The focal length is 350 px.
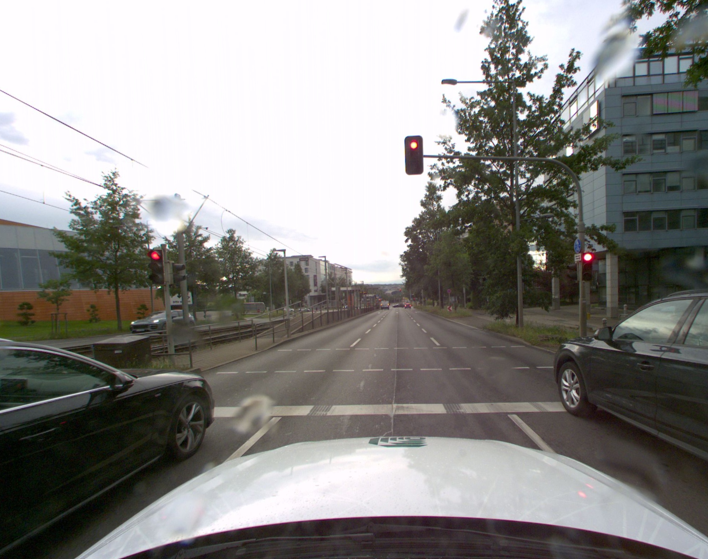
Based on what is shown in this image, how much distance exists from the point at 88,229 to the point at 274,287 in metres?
48.5

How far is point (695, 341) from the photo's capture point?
2814 millimetres

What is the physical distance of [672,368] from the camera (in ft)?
8.79

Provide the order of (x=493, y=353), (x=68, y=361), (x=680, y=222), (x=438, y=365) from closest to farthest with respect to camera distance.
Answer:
(x=68, y=361)
(x=438, y=365)
(x=493, y=353)
(x=680, y=222)

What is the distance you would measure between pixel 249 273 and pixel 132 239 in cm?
2058

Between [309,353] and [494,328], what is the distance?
10.6 meters

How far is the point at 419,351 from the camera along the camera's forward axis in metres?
10.9

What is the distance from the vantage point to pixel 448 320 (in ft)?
98.7

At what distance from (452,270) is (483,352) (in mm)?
26383

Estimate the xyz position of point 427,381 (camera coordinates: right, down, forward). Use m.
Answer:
(1.49, 2.01, 6.68)

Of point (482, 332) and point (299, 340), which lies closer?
point (299, 340)

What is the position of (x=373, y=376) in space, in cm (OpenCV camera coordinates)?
(44, 206, 731)

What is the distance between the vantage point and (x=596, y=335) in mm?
3586

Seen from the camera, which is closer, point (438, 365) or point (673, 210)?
point (438, 365)

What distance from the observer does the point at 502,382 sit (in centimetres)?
637

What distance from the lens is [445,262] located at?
36791mm

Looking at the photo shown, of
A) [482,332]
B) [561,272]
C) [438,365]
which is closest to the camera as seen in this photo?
[438,365]

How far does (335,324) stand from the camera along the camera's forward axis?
2727cm

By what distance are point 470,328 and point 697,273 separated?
82.6 feet

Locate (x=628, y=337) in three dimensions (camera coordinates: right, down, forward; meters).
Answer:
(3.10, 0.64, 3.55)

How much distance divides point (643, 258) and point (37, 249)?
66790 millimetres

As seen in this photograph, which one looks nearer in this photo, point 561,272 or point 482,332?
point 561,272

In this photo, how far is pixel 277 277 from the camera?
76.7 meters
